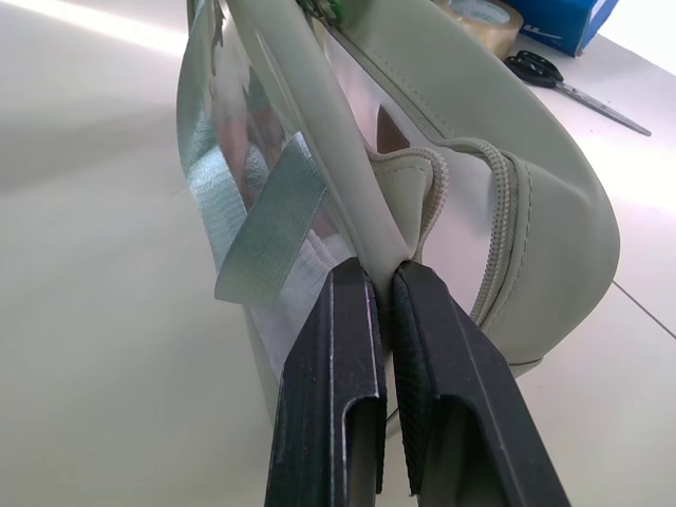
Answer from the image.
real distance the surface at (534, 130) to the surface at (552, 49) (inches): 21.3
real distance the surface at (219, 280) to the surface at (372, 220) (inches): 3.3
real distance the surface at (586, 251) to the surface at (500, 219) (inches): 1.2
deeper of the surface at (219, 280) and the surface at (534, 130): surface at (219, 280)
